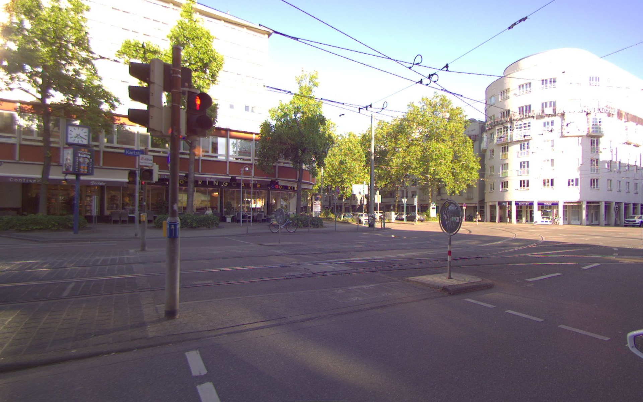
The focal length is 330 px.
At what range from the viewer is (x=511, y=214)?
51969 mm

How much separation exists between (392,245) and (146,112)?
10.7m

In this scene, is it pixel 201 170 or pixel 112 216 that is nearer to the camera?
pixel 112 216

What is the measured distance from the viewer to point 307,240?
49.2 feet

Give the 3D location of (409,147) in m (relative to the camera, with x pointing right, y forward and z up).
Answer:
(14.70, 56.65, 9.21)

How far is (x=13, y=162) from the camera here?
848 inches

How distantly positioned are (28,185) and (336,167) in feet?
95.3

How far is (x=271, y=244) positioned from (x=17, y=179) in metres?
18.1

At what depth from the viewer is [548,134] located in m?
48.7

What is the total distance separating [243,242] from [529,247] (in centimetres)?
1164

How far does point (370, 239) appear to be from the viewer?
15.6m

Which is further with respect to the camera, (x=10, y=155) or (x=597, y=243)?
(x=10, y=155)

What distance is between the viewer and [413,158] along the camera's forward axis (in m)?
56.8

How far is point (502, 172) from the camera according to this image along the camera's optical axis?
5345 centimetres

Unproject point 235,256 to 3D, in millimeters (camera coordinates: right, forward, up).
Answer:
(-2571, 9559, -1478)

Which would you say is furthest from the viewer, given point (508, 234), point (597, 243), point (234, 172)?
point (234, 172)

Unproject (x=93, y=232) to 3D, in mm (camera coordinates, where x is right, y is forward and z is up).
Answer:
(-12696, 18174, -1522)

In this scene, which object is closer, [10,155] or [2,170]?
[2,170]

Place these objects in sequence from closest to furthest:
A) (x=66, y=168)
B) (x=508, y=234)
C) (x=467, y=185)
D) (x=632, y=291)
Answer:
(x=632, y=291)
(x=66, y=168)
(x=508, y=234)
(x=467, y=185)

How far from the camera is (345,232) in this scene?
2125cm

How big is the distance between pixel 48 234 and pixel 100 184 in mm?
6106

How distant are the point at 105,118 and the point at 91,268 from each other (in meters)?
21.0

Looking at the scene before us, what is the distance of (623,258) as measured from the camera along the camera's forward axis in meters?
9.90
